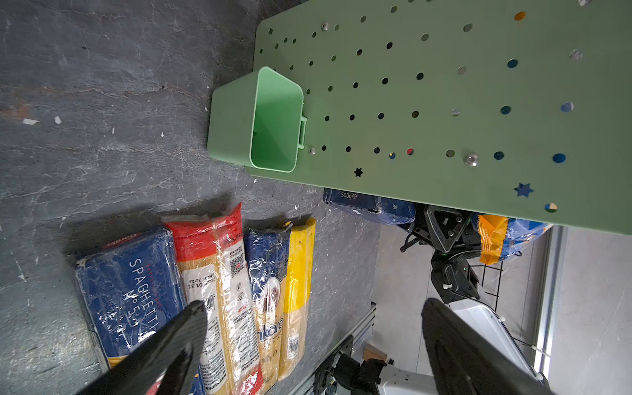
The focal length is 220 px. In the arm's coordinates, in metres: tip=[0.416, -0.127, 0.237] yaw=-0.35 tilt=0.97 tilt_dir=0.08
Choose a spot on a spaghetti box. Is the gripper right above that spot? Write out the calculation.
Spaghetti box: pixel (128, 276)
Spot straight below the gripper: (143, 227)
Gap right in the picture ≈ -0.018 m
Gap up in the picture ≈ -0.034 m
Picture right, in the arm's axes = (cos(yaw), sin(yaw)) = (cos(-0.35), sin(-0.35)) = (0.939, -0.343)
Picture up, in the arm's axes = (-sin(yaw), cos(yaw)) = (0.343, 0.939)
Move = gap right * picture right + gap up * picture up = -0.018 * (0.939, -0.343) + (-0.034) * (0.343, 0.939) = (-0.029, -0.026) m
Target = tip + move = (0.416, -0.127) + (-0.029, -0.026) = (0.387, -0.153) m
Length of the move = sqrt((-0.029)^2 + (-0.026)^2) = 0.039 m
Lined up (within 0.02 m)? 0.039 >= 0.02, so no
